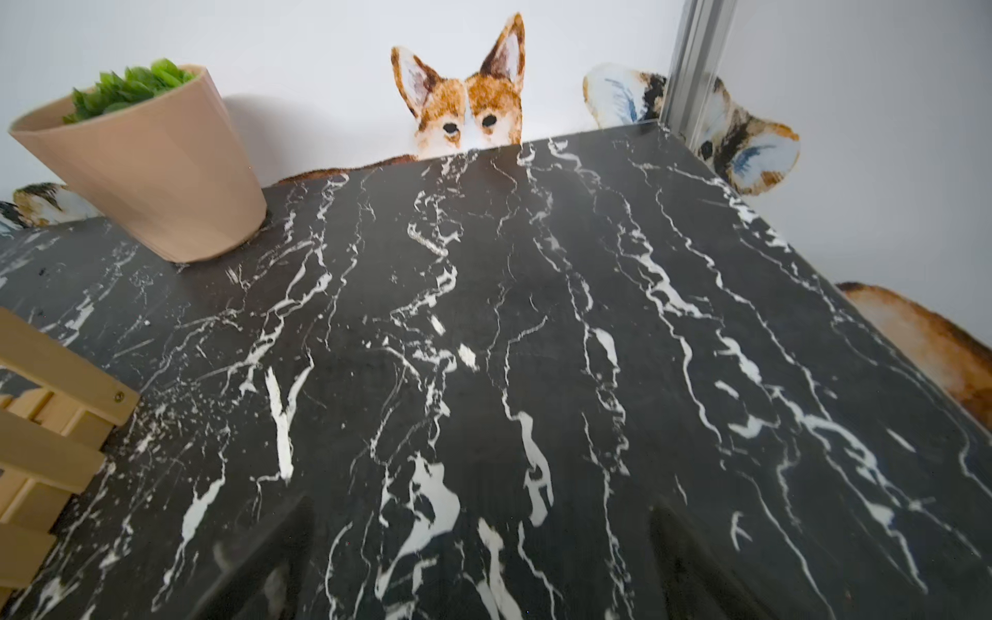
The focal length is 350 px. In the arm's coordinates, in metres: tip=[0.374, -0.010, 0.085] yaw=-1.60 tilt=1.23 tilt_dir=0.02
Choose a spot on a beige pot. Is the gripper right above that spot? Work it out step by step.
Beige pot: pixel (153, 160)
Spot straight below the gripper: (505, 569)
Offset right in the image ~ -0.248 m
Offset up in the image ~ 0.227 m
Image right, in the arm's axes = (cos(yaw), sin(yaw)) = (cos(-1.60), sin(-1.60)) = (-0.029, -1.000)
Image up, in the arm's axes = (-sin(yaw), cos(yaw)) = (1.000, -0.029)
Move = offset right * image right + offset up * image up = -0.248 * (-0.029, -1.000) + 0.227 * (1.000, -0.029) = (0.234, 0.241) m
Target = tip + move = (0.374, -0.010) + (0.234, 0.241) = (0.608, 0.231) m
Distance to move = sqrt(0.234**2 + 0.241**2) = 0.336 m
Lined up (within 0.02 m)? 0.336 >= 0.02, so no
